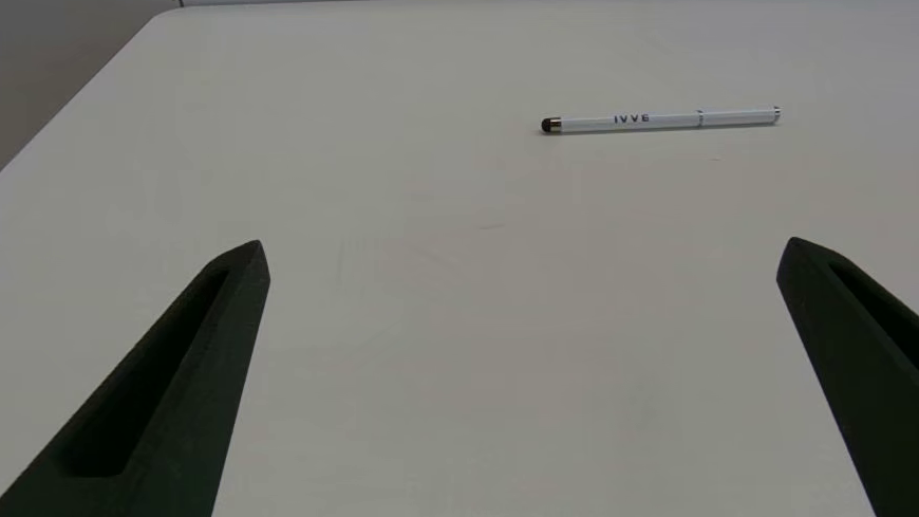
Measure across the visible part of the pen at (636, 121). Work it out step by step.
Physical span: about 14.3 cm
Edges: (541, 126), (779, 114)
Span in pixels = sqrt((779 - 541)^2 + (126 - 114)^2) = 238 px
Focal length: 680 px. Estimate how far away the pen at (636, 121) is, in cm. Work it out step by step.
Depth = focal length * physical span / span in pixels = 680 * 14.3 / 238 = 40.9 cm
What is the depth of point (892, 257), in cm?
30.9
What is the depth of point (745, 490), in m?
0.220
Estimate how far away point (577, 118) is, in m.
0.418
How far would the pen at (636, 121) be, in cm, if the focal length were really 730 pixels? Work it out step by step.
Depth = focal length * physical span / span in pixels = 730 * 14.3 / 238 = 43.9 cm
